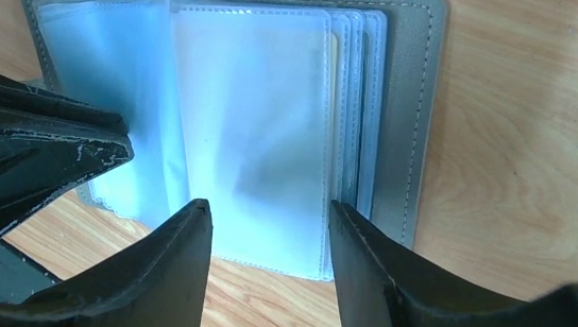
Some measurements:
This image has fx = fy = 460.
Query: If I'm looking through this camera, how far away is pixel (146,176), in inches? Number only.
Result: 7.3
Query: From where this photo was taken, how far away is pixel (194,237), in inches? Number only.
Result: 4.6
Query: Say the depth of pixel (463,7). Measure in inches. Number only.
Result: 4.8
